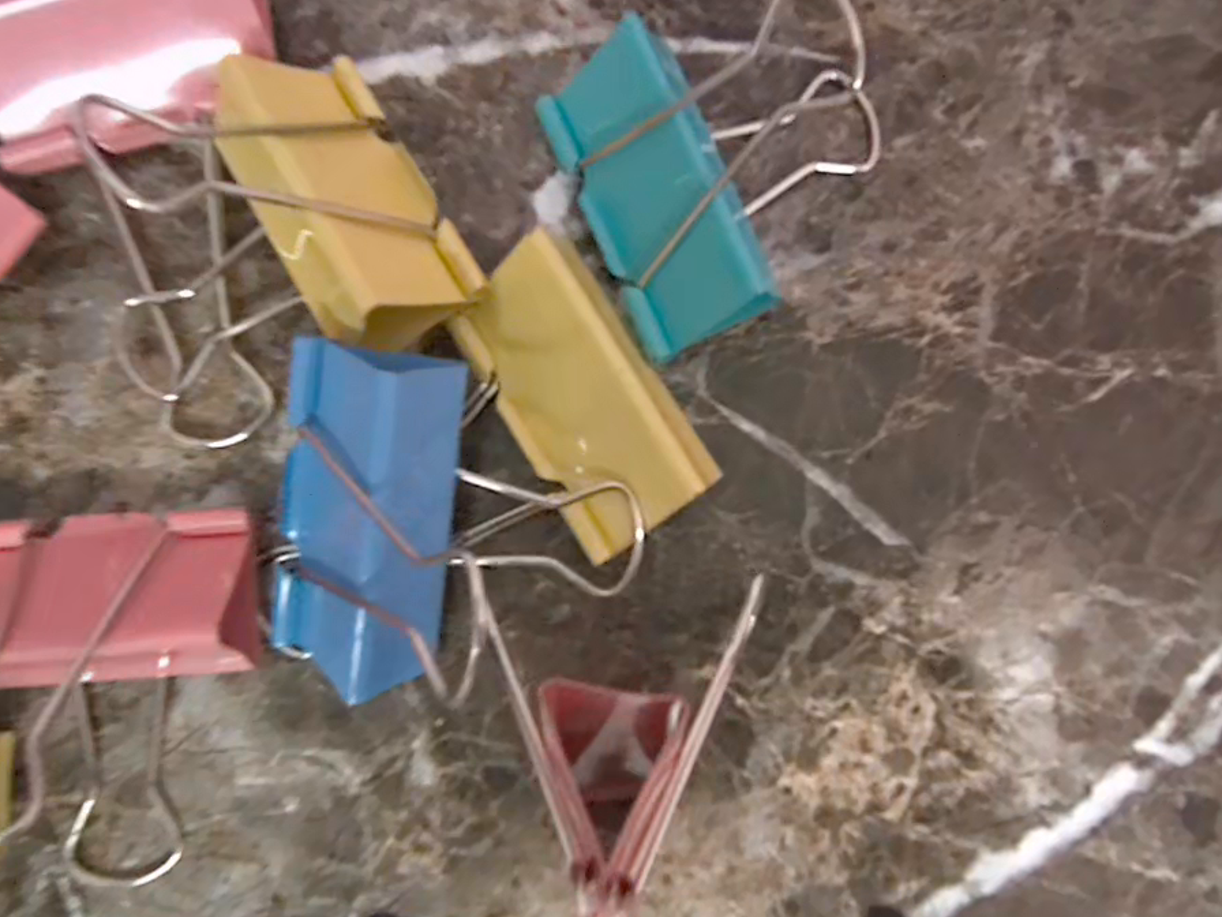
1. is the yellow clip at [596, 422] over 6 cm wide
No
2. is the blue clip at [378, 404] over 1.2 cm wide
Yes
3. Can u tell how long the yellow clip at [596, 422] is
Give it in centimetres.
Somewhere around 4.9 cm.
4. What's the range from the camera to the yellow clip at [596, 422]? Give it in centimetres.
Close to 15.8 cm.
